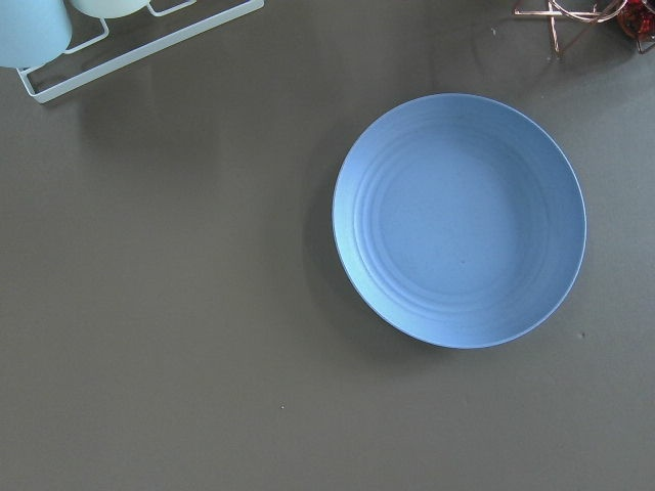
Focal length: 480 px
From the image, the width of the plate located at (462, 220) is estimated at 22.8 cm.
